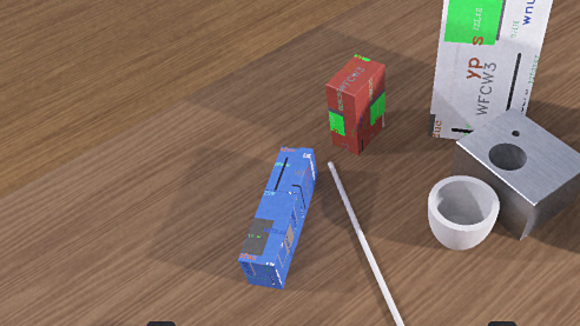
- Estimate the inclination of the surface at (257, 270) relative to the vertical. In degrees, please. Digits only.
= 0
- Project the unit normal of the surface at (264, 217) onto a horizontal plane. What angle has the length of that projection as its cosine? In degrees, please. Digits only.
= 90
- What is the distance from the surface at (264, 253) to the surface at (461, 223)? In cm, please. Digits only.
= 15.7
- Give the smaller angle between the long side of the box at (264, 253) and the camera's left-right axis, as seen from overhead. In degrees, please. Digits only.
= 74
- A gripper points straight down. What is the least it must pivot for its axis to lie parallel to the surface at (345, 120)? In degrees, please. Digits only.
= 0
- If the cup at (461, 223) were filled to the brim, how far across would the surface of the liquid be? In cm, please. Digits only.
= 4.0
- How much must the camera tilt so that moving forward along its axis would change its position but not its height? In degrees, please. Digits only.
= 48
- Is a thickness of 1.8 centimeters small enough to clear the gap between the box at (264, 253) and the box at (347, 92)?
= yes
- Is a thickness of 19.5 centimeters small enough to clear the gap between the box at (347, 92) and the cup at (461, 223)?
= no
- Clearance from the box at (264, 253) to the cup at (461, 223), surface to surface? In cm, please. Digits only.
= 9.9
